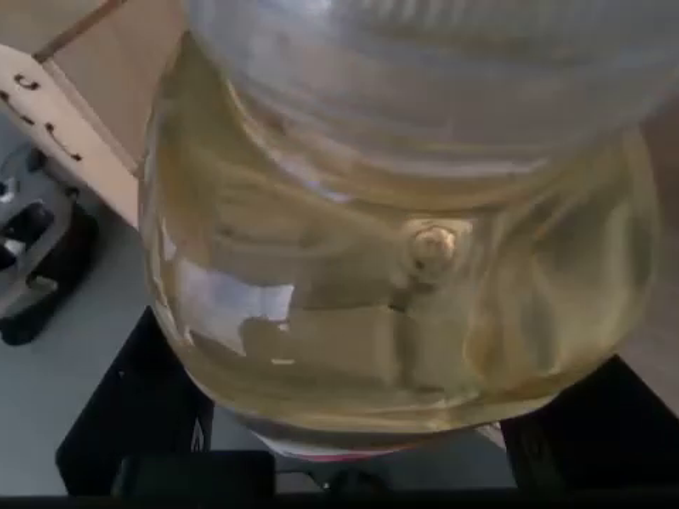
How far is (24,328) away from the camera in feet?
3.947

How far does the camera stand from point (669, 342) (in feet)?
1.446

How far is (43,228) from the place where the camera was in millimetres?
1254

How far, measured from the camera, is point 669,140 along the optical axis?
1.929 feet

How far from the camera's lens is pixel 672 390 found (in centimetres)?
41.6
